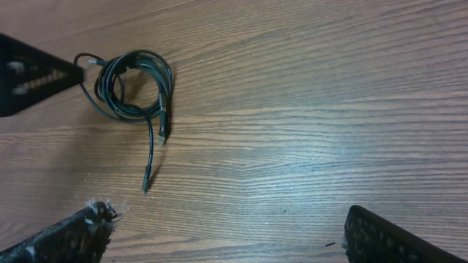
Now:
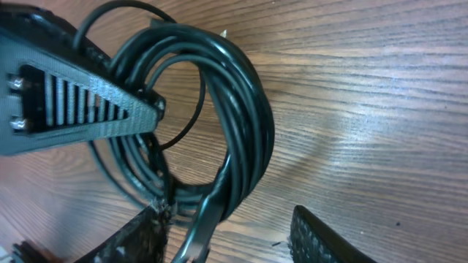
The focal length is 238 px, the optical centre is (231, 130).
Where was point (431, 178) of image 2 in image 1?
[296, 178]
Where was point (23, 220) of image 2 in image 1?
out of view
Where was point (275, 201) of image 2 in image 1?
[209, 216]
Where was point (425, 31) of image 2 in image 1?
[279, 99]
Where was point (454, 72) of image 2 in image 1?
[295, 119]
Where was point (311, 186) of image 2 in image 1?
[232, 199]
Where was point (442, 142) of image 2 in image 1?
[297, 156]
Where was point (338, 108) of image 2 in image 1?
[242, 145]
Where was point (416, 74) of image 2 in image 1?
[279, 121]
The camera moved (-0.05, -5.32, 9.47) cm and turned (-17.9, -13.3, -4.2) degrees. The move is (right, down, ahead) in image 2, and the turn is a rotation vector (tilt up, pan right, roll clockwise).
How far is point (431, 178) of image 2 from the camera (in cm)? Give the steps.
In image 1: (296, 178)
Lens distortion: small
Without the rotation = (296, 178) rotated by (17.9, 13.3, 4.2) degrees = (358, 111)
Parallax in x = 358 - 431 = -73 px
Pixels from centre = 358 - 231 = 127 px
Depth = (focal length * move right - pixels from centre * move ahead) / parallax = (238 * (-0.05) - 127 * 9.47) / (-73) = (-11.9 - 1202.69) / (-73) = -1214.59 / (-73) = 16.6 cm
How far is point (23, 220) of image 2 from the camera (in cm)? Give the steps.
In image 1: out of view, so can't triangulate
Depth ~ 49.0 cm
